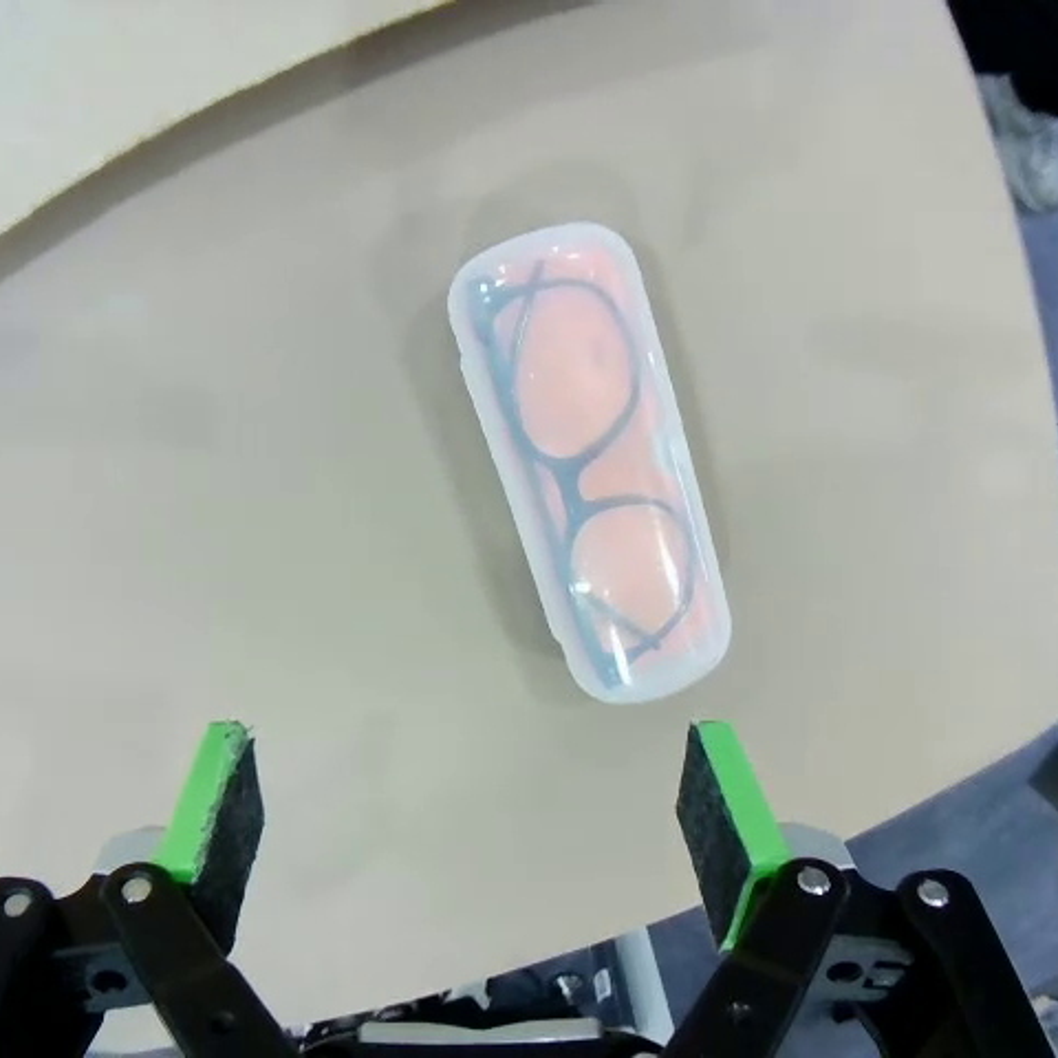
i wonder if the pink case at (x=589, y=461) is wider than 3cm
yes
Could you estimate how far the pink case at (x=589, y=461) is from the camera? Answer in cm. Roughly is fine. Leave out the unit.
27
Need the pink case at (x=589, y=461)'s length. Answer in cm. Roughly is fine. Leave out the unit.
17
